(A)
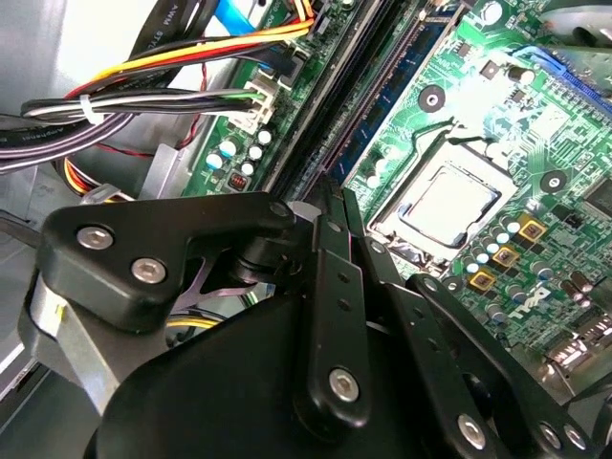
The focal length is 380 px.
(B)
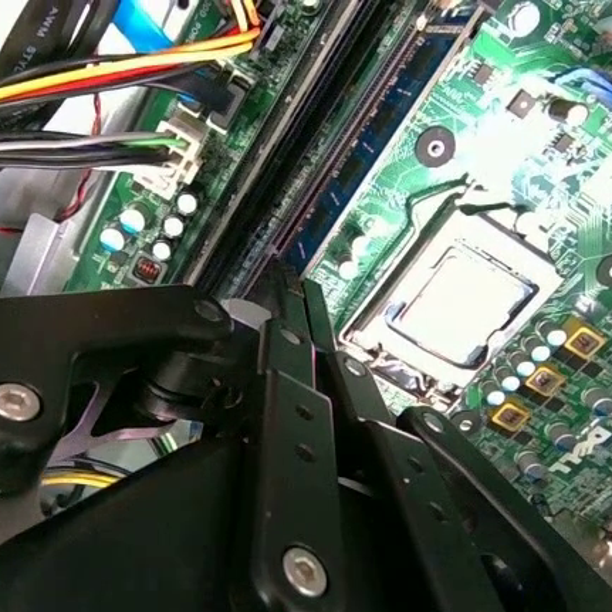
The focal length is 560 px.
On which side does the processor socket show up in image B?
Right.

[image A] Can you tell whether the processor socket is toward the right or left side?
Right.

